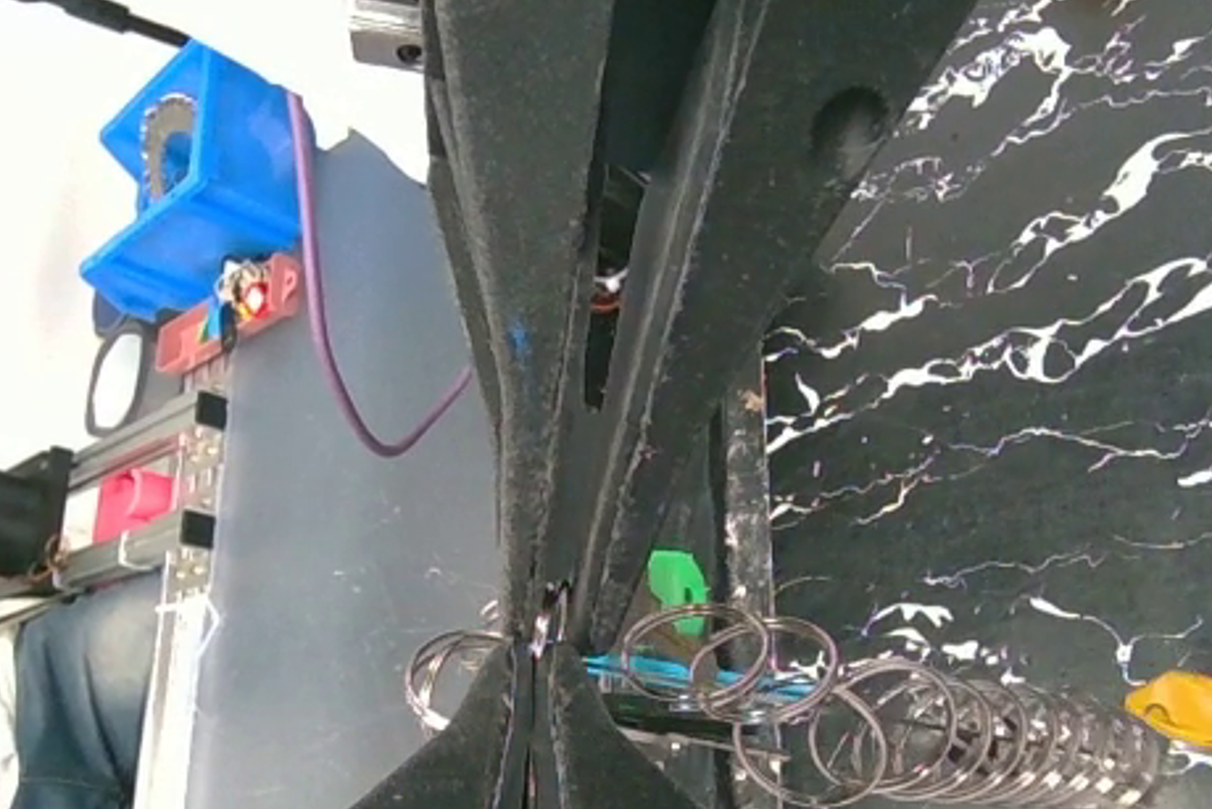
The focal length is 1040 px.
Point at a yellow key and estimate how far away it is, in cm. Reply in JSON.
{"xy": [1192, 710], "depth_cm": 35.9}
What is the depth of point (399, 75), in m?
0.430
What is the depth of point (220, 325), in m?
0.906
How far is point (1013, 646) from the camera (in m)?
0.409
